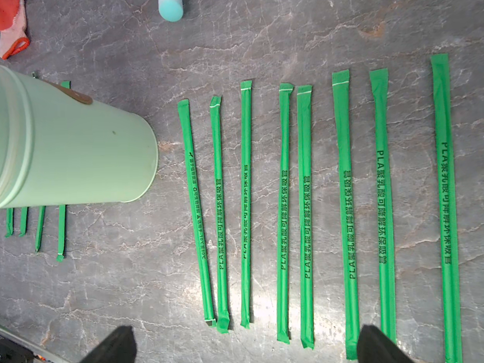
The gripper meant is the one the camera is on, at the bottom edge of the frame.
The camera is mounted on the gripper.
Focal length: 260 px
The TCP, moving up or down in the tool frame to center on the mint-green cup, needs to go 28 mm up.
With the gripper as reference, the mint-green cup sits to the left.
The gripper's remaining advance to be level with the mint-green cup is 126 mm.
